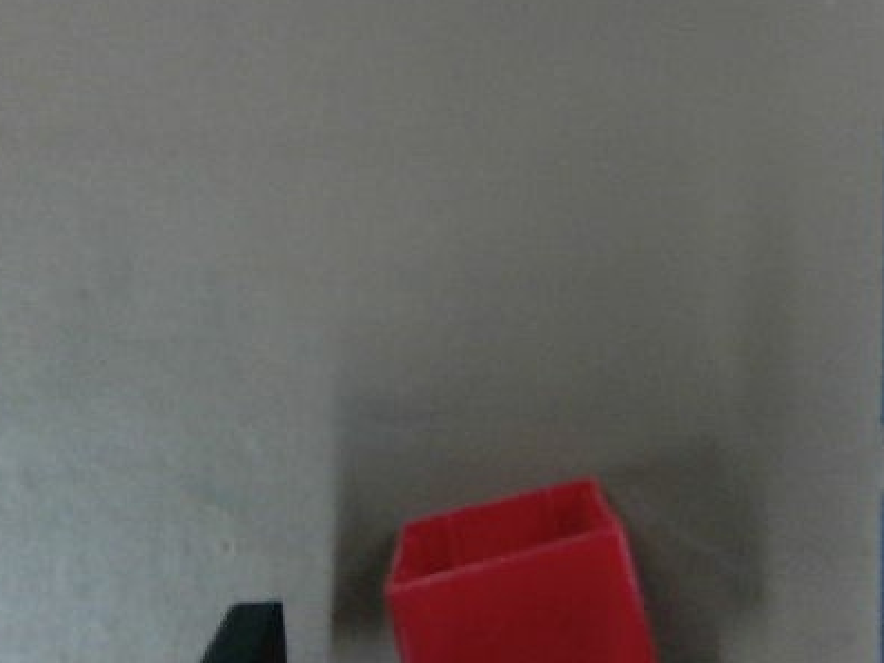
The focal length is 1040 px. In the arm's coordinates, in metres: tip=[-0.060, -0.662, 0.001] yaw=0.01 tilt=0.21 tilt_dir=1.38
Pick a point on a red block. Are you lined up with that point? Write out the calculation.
Red block: at (513, 592)
Going straight down, the gripper lands at: (581, 626)
Gap right in the image ≈ -0.012 m
Gap up in the image ≈ 0.013 m
Image right, in the arm's axes = (cos(yaw), sin(yaw)) = (cos(0.01), sin(0.01)) = (1.000, 0.010)
Image up, in the arm's axes = (-sin(yaw), cos(yaw)) = (-0.010, 1.000)
Move = gap right * image right + gap up * image up = -0.012 * (1.000, 0.010) + 0.013 * (-0.010, 1.000) = (-0.012, 0.013) m
Goal = tip + move = (-0.060, -0.662) + (-0.012, 0.013) = (-0.072, -0.649) m
Distance to move = sqrt((-0.012)^2 + 0.013^2) = 0.018 m
Lined up (within 0.02 m)? 0.018 < 0.02, so yes
